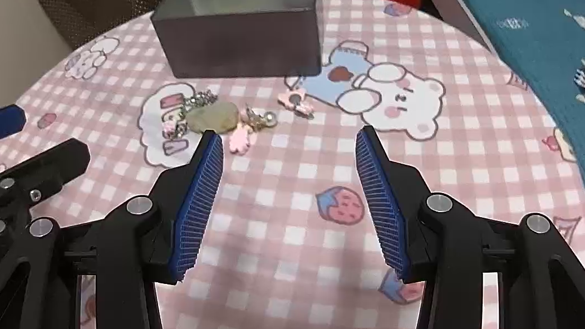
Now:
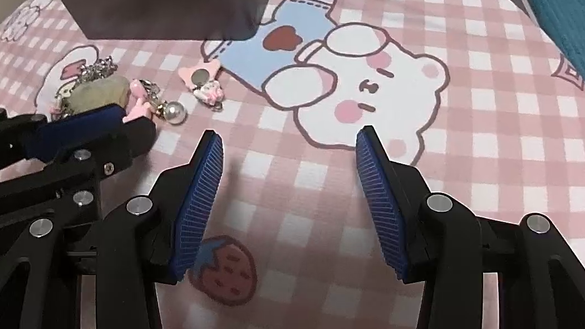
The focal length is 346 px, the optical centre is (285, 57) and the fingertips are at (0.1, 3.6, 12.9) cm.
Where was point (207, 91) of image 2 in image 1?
[305, 106]
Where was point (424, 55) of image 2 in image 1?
[429, 78]
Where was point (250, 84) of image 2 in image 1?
[327, 101]
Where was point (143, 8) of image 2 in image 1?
[231, 55]
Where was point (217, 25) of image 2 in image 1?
[293, 67]
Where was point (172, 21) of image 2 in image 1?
[256, 65]
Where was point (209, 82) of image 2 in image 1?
[302, 101]
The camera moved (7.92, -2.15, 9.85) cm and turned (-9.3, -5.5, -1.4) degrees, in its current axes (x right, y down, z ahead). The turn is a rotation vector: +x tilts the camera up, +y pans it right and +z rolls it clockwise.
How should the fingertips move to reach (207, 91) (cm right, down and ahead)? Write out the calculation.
Match in image 1: (305, 106)
Lens distortion: small
Corrected for the turn = (305, 106) rotated by (9.3, 5.5, 1.4) degrees = (338, 51)
Disparity in x = 338 - 207 = 131 px
Pixels from centre = 338 - 285 = 53 px
Depth = (focal length * move right - pixels from centre * move ahead) / disparity = (346 * 7.92 - 53 * 9.85) / 131 = (2740.32 - 522.05) / 131 = 2218.27 / 131 = 16.9 cm
Right of the camera = (x - centre x) * depth / focal length = (207 - 285) * 16.9 / 346 = -3.8 cm
Down from the camera = (y - centre y) * depth / focal length = (91 - 57) * 16.9 / 346 = 1.7 cm
Offset = (right, down, depth) - fingertips = (-3.8, 1.7, 16.9) - (0.1, 3.6, 12.9) = (-3.9, -1.9, 4.0) cm
Would closing now pinch that exact spot? no
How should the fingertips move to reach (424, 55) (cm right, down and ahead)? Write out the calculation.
Match in image 1: (429, 78)
Lens distortion: too large to triangulate
Estimated depth ≈ 16.9 cm
Right of the camera ≈ 7.3 cm
Down from the camera ≈ -0.1 cm
Offset = (right, down, depth) - fingertips = (7.3, -0.1, 16.9) - (0.1, 3.6, 12.9) = (7.2, -3.7, 4.0) cm
Would closing now pinch that exact spot? no
